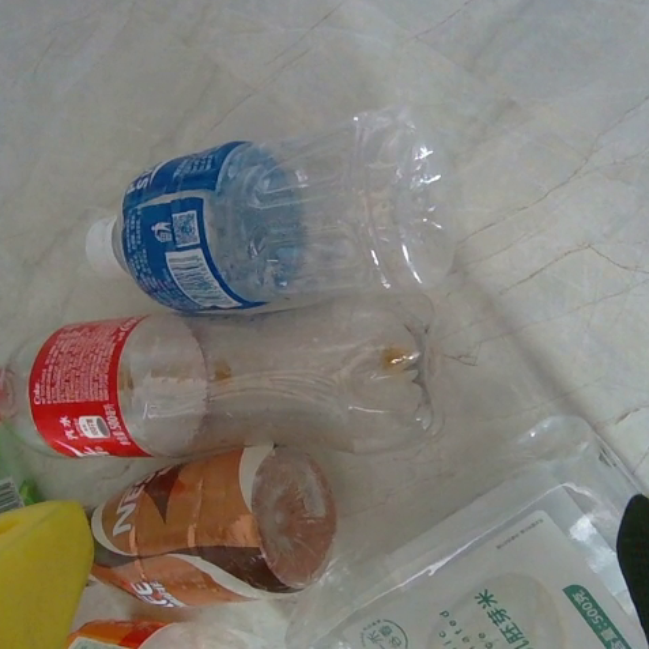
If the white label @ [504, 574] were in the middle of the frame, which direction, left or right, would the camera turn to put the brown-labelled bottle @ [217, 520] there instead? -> left
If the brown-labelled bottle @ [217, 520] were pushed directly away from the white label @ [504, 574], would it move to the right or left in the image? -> left
